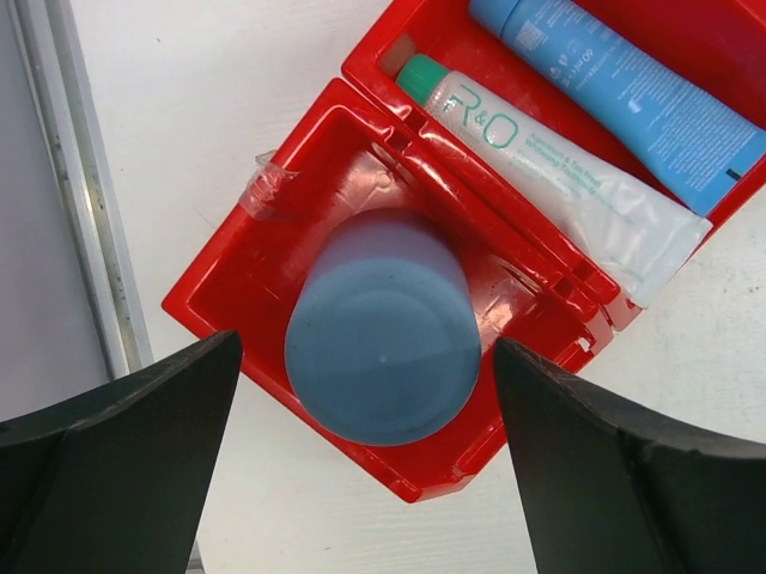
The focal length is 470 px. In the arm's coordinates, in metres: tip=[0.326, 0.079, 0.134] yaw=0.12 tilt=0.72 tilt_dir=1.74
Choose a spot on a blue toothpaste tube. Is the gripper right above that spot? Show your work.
Blue toothpaste tube: at (692, 140)
Going straight down, the gripper lands at: (364, 346)
Error right in the picture ≈ 0.139 m
Error up in the picture ≈ 0.076 m
Picture right, in the arm's axes = (cos(yaw), sin(yaw)) = (cos(0.12), sin(0.12)) = (0.993, 0.120)
Picture up, in the arm's axes = (-sin(yaw), cos(yaw)) = (-0.120, 0.993)
Move = error right × picture right + error up × picture up = 0.139 × (0.993, 0.120) + 0.076 × (-0.120, 0.993) = (0.129, 0.092) m
Goal = tip + move = (0.326, 0.079) + (0.129, 0.092) = (0.455, 0.171) m
Distance to move = √(0.129² + 0.092²) = 0.158 m
Lined up (within 0.02 m)? 0.158 ≥ 0.02, so no
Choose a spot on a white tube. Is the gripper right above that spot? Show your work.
White tube: at (637, 233)
Going straight down, the gripper lands at: (364, 346)
Error right in the picture ≈ 0.117 m
Error up in the picture ≈ 0.034 m
Picture right, in the arm's axes = (cos(yaw), sin(yaw)) = (cos(0.12), sin(0.12)) = (0.993, 0.120)
Picture up, in the arm's axes = (-sin(yaw), cos(yaw)) = (-0.120, 0.993)
Move = error right × picture right + error up × picture up = 0.117 × (0.993, 0.120) + 0.034 × (-0.120, 0.993) = (0.112, 0.048) m
Goal = tip + move = (0.326, 0.079) + (0.112, 0.048) = (0.438, 0.127) m
Distance to move = √(0.112² + 0.048²) = 0.122 m
Lined up (within 0.02 m)? 0.122 ≥ 0.02, so no
